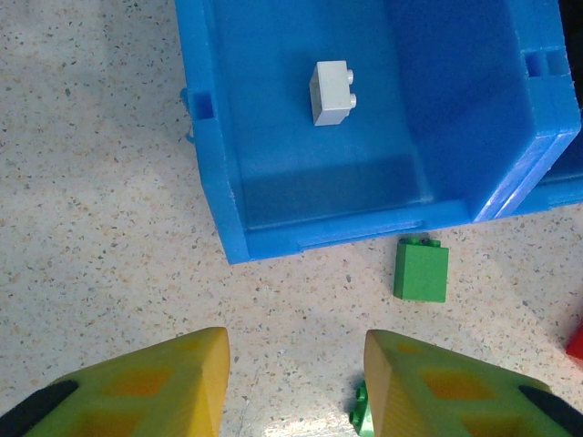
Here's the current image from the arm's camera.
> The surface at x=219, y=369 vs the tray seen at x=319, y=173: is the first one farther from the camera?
no
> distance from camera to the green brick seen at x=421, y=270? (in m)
0.242 meters
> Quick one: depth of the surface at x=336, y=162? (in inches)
9.9 inches
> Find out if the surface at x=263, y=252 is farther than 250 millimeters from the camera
no
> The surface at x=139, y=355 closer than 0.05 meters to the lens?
no
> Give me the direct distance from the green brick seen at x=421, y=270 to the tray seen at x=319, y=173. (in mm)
97 millimeters
